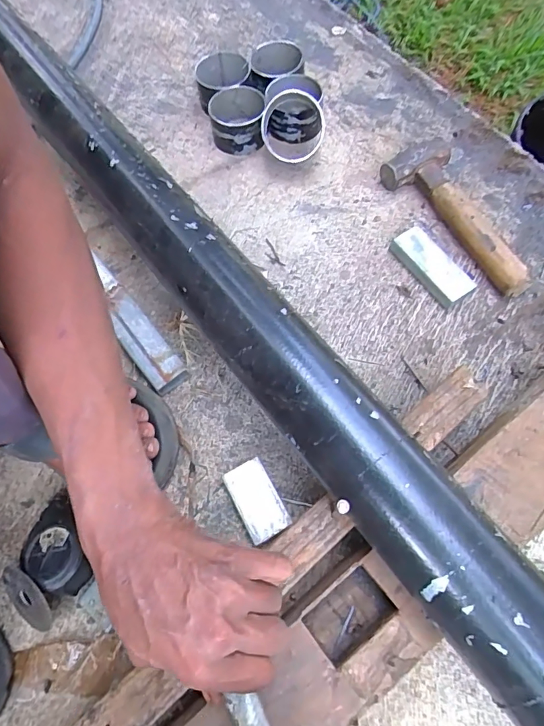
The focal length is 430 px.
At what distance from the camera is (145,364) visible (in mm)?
438

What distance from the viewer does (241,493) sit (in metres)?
0.390

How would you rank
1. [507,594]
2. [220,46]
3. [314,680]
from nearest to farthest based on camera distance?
[507,594], [314,680], [220,46]

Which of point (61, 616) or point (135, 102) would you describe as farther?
point (135, 102)

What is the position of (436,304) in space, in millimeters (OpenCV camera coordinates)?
(179, -63, 470)

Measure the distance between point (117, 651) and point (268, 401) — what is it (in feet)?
0.815

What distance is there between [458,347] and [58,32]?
0.810 meters

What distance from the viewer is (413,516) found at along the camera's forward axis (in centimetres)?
27.2

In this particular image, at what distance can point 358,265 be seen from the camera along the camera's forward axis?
49.6cm

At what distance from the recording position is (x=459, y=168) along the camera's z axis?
0.535m

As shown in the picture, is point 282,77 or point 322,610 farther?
point 282,77

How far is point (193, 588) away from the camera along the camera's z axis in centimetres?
25.1

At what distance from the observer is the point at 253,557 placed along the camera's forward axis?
0.895ft

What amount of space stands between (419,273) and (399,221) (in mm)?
84

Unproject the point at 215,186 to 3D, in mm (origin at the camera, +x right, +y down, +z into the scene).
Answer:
(-72, -225, 553)

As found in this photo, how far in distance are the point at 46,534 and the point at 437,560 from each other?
310mm

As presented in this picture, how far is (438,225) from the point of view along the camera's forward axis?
507mm

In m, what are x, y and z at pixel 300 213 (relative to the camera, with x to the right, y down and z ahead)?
(0.035, -0.184, 0.534)

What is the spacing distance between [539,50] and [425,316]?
1.206 metres

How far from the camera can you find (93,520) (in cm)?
25.9

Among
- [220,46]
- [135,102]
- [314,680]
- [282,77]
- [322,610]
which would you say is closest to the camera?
[314,680]

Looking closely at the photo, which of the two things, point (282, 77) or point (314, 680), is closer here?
point (314, 680)

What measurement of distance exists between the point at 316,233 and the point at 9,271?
0.357m
